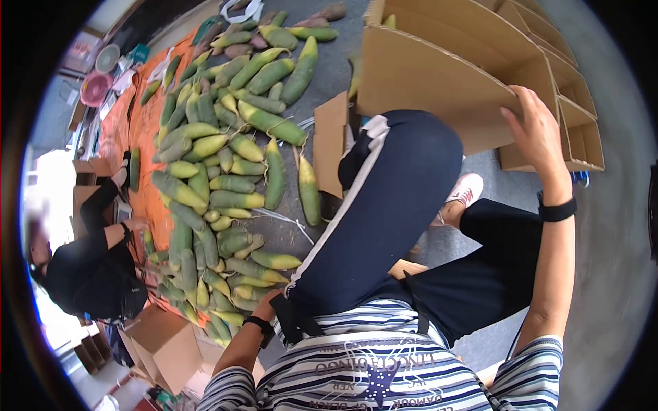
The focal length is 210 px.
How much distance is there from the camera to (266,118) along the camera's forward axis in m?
0.57

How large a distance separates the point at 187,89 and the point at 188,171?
35.6cm

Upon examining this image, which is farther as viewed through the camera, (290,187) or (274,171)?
(290,187)

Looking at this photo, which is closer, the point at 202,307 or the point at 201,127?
the point at 201,127

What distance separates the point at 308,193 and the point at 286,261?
0.23 metres

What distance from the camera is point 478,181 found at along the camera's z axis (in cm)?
57.5

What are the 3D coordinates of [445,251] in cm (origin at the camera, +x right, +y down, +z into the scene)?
(34.7, 12.8, 65.4)

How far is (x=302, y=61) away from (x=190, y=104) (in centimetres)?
39.5

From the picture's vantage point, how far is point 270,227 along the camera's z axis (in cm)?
68.7

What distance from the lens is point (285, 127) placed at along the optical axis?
0.59 m

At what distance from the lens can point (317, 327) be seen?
29.8 cm

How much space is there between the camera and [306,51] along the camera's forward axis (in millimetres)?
542

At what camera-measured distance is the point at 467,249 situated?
0.64 metres

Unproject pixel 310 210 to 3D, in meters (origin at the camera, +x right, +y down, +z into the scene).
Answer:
(-0.103, -0.010, 0.632)

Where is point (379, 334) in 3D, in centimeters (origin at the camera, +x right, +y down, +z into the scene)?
(4.6, 15.8, 24.0)

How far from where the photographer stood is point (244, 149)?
21.94 inches

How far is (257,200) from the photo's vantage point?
2.086 feet

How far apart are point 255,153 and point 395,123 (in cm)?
48.1

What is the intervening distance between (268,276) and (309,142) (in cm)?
46.7

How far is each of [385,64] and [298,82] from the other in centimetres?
38.9
